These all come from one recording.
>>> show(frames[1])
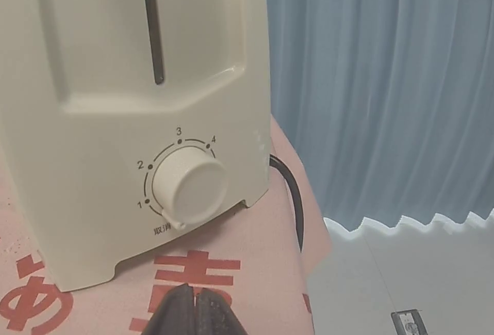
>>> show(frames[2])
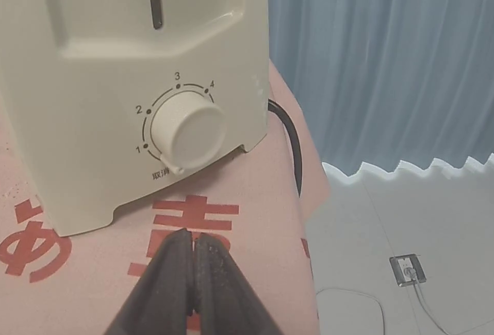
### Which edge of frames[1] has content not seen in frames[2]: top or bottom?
top

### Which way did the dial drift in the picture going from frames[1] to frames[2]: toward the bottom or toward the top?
toward the top

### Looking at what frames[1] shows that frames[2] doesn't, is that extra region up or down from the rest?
up

